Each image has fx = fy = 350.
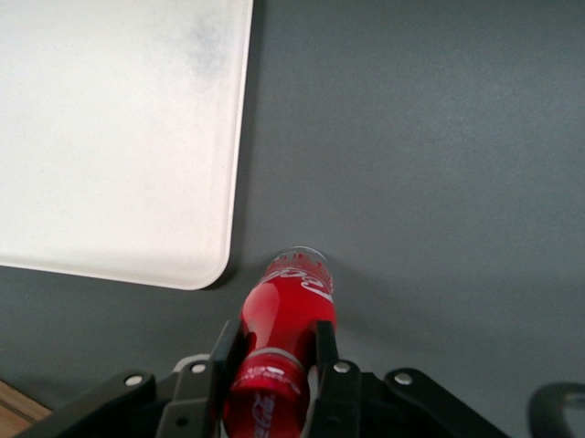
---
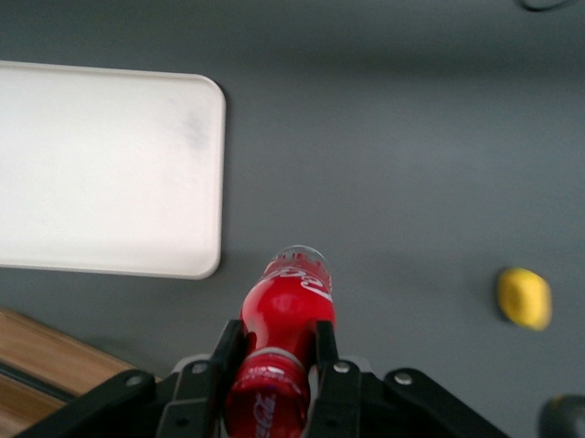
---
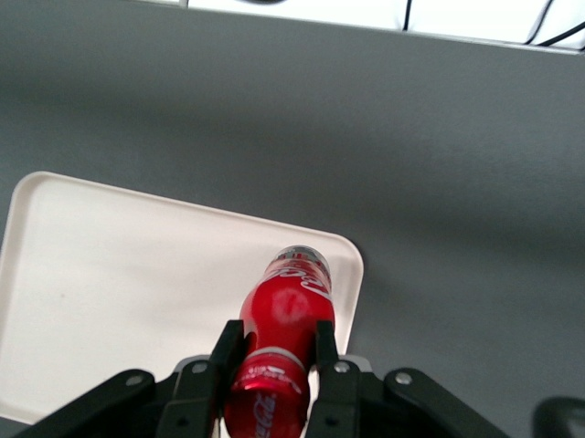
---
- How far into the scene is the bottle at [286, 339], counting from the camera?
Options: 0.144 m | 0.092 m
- 0.144 m
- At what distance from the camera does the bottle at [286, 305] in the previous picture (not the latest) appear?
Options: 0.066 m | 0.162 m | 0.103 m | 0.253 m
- 0.162 m
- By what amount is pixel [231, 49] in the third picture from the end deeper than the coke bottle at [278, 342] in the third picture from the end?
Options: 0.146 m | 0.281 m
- 0.146 m
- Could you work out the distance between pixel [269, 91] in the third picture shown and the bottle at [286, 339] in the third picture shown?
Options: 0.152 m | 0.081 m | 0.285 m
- 0.285 m
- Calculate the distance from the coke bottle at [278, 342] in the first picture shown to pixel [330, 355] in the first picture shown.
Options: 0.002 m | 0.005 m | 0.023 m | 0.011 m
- 0.023 m
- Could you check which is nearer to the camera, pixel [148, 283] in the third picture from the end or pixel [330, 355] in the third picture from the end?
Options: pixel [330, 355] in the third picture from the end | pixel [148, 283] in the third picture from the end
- pixel [330, 355] in the third picture from the end
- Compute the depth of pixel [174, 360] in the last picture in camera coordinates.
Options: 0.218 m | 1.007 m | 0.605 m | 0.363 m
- 0.363 m
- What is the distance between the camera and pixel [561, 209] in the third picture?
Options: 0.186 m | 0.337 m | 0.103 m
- 0.337 m
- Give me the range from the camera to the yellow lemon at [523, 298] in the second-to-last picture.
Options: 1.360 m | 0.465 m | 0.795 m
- 0.465 m
